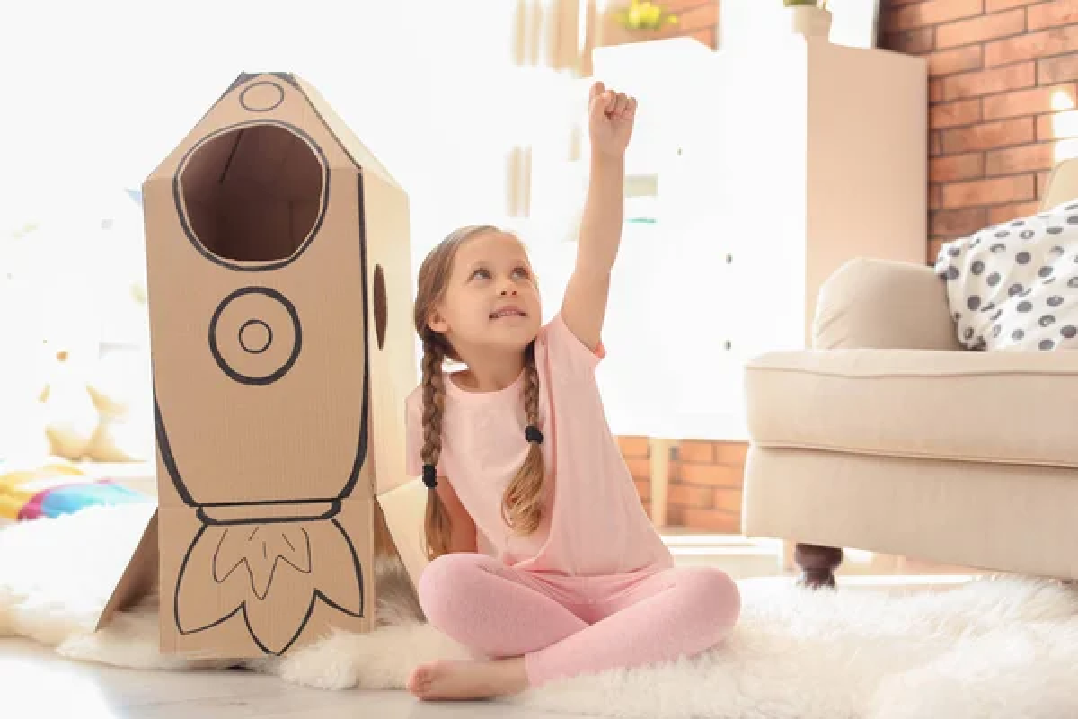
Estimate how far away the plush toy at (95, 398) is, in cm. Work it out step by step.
Endpoints: (98, 351), (98, 461)
True span ≈ 27.2 cm
Apparent span = 461 - 351 = 110 px
Focal length ≈ 1270 px
Distance = focal length × true span / apparent span = 1270 × 27.2 / 110 = 314.0 cm
